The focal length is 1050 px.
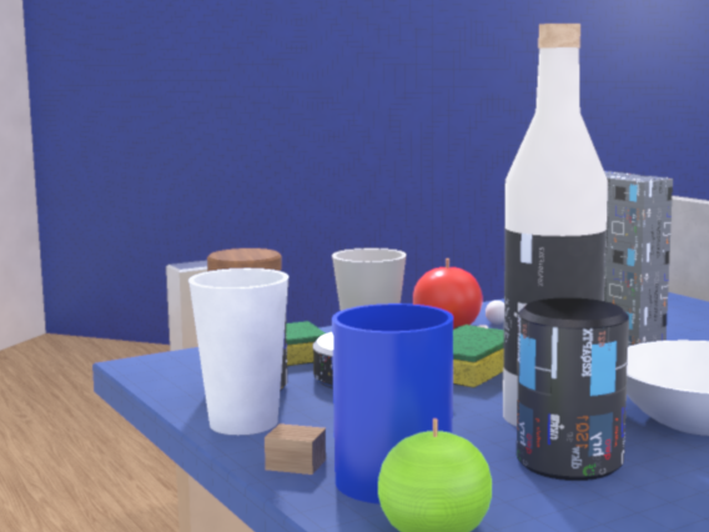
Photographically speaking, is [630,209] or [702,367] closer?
[702,367]

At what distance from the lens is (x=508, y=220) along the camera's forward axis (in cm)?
78.3

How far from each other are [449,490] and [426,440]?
0.035 meters

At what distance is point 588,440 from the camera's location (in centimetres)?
68.3

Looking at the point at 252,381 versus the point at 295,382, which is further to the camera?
the point at 295,382

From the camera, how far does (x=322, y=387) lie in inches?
35.59

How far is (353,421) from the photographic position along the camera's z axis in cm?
66.2

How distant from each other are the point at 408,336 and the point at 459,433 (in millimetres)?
171

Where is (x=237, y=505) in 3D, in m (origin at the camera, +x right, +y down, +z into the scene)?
(-0.079, 0.161, 0.714)

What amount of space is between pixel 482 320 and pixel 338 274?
190mm

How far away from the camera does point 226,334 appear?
0.772 metres

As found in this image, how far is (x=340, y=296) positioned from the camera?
1039 millimetres

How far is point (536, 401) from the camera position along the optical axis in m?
0.692

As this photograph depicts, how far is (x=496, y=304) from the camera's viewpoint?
3.610ft

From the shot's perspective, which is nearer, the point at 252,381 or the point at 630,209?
the point at 252,381

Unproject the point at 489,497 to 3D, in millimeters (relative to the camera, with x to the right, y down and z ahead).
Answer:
(78, 133, 601)

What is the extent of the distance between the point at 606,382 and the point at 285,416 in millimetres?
271
